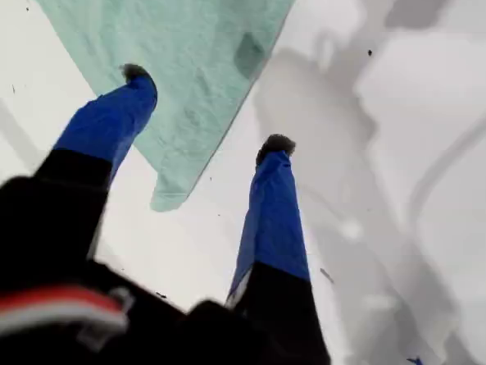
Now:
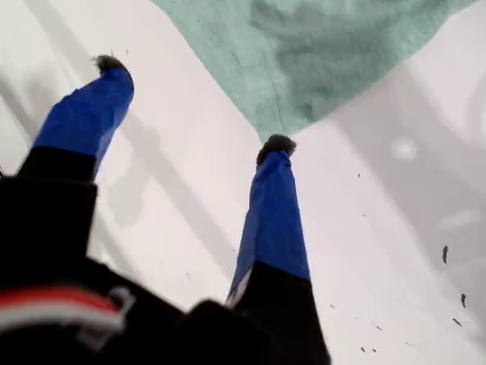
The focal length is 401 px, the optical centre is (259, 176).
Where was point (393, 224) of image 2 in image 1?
[236, 203]
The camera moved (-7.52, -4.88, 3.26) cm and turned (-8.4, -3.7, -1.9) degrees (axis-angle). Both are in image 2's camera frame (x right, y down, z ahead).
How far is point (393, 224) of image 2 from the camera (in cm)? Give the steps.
In image 1: (236, 203)
Lens distortion: small
With the camera's turn undone = (236, 203) rotated by (8.4, 3.7, 1.9) degrees = (262, 144)
Parallax in x = 262 - 393 = -131 px
Pixels from centre = 262 - 259 = 3 px
Depth = (focal length · move right - pixels from centre · move ahead) / parallax = (401 · (-7.52) - 3 · 3.26) / (-131) = (-3015.52 - 9.78) / (-131) = -3025.3 / (-131) = 23.1 cm
